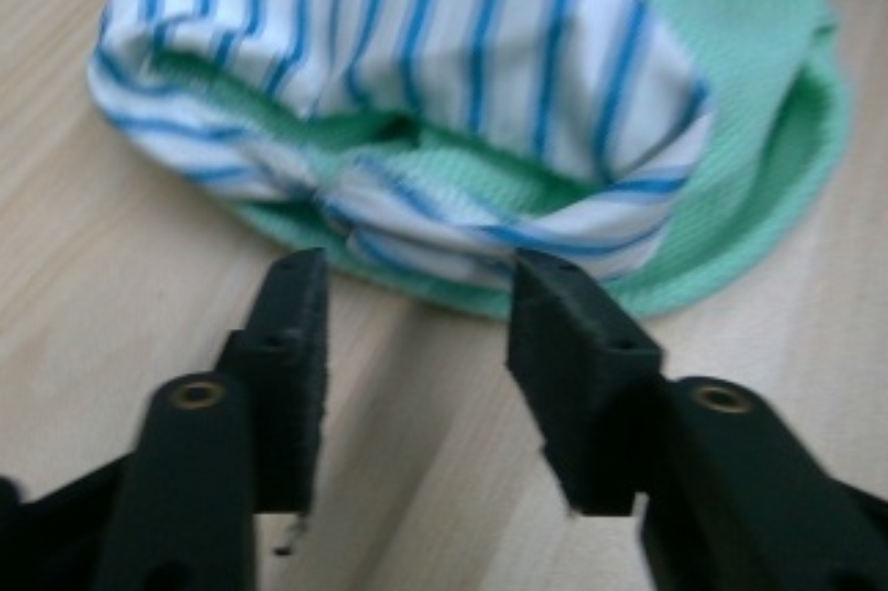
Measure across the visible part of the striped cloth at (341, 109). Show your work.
Actual span ≈ 12.4 cm
Endpoints: (103, 109), (710, 109)
Span in the image = 710 - 103 = 607 px
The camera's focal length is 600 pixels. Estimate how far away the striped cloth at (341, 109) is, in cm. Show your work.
Distance from the camera = focal length · actual span / span in the image = 600 · 12.4 / 607 = 12.3 cm
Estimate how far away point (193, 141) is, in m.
0.13
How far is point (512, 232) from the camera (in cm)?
10.0
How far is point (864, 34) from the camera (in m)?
0.17
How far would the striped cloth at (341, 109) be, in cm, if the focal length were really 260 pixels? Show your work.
Distance from the camera = focal length · actual span / span in the image = 260 · 12.4 / 607 = 5.3 cm
